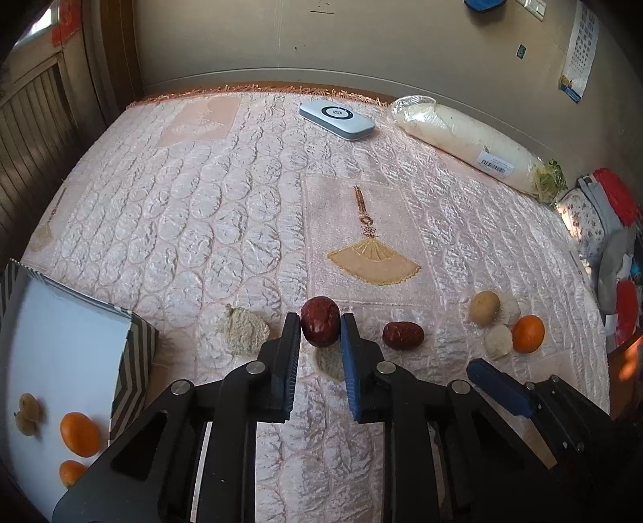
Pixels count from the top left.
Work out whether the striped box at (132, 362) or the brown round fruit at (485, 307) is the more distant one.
brown round fruit

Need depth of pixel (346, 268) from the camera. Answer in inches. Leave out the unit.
7.2

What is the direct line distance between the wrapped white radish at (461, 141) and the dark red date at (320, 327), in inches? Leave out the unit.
12.1

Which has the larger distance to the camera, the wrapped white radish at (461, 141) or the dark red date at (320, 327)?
wrapped white radish

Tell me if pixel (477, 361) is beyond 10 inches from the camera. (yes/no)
No.

